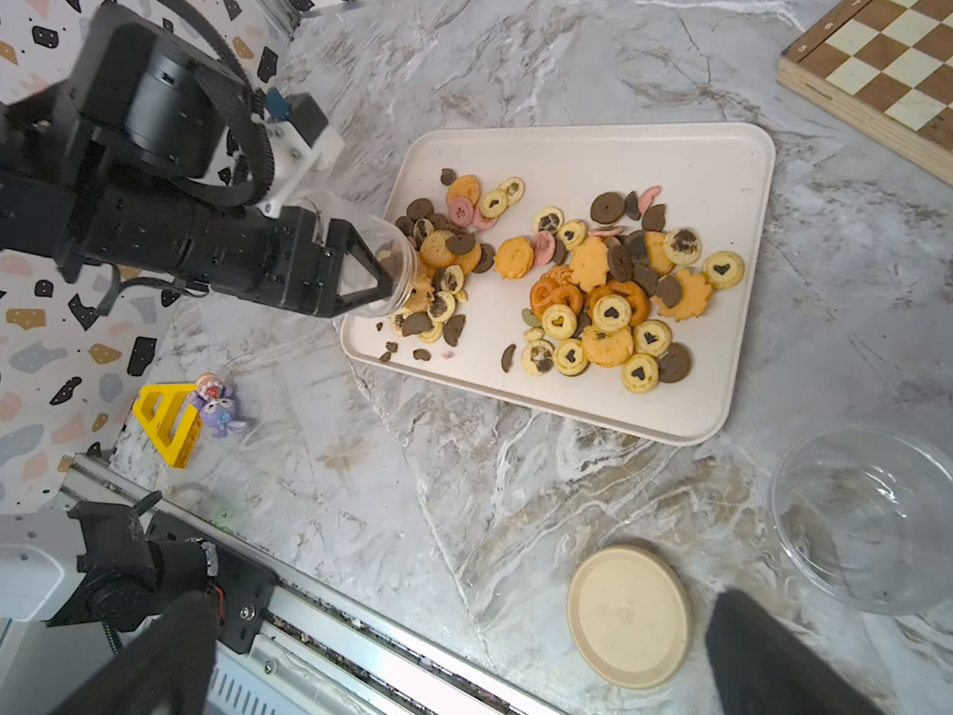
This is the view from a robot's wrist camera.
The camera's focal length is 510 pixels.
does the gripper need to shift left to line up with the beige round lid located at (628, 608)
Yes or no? no
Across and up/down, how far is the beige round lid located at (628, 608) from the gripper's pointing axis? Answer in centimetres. right: 11.1 centimetres, down: 22.9 centimetres
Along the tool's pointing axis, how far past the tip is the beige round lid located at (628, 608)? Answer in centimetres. 17.2 centimetres
